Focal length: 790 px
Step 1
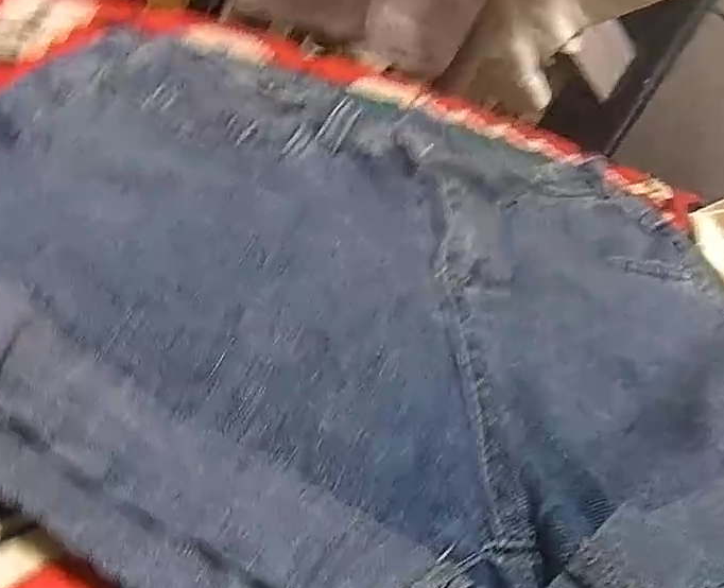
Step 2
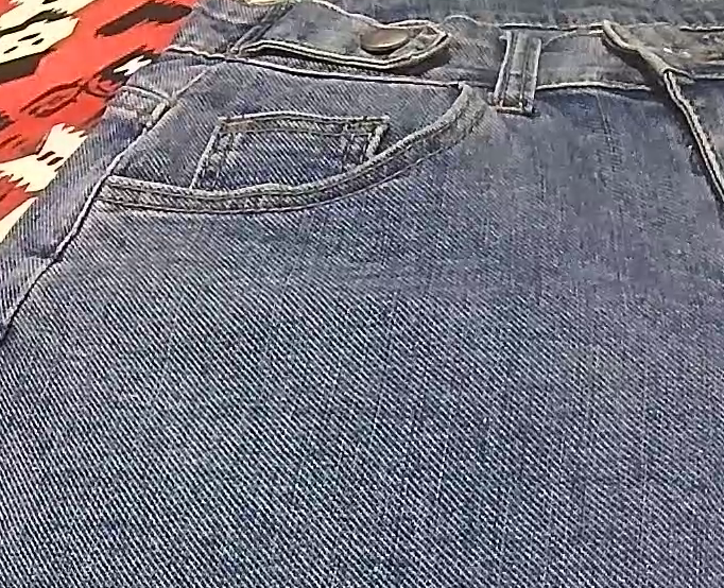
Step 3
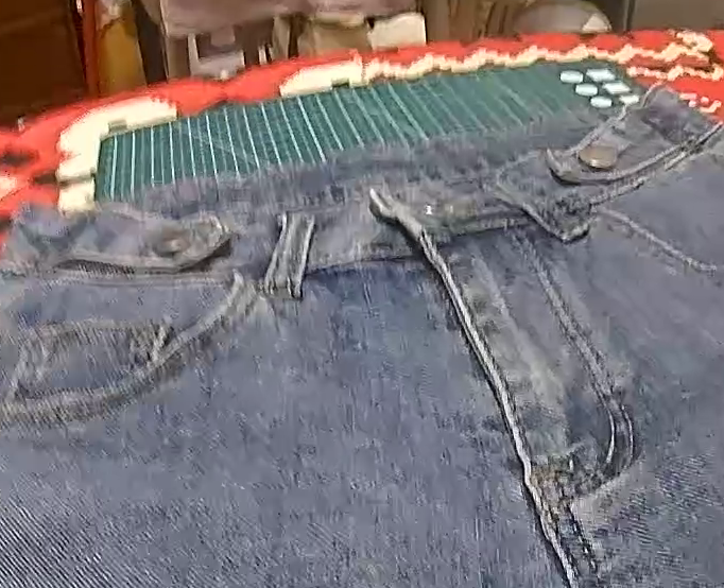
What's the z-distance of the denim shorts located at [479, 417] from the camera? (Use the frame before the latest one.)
It's 6.8 inches away.
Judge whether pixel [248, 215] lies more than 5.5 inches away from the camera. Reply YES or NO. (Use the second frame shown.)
YES
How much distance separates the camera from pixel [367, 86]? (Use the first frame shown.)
Maybe 22.4 inches.
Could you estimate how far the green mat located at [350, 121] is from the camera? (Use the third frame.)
Depth: 16.0 inches.
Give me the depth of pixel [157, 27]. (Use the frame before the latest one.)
About 13.2 inches.
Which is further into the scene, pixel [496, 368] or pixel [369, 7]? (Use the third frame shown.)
Pixel [369, 7] is the more distant one.
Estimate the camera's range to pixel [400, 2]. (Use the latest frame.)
Roughly 34.8 inches from the viewpoint.
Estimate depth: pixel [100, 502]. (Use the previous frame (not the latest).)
Depth: 6.7 inches.
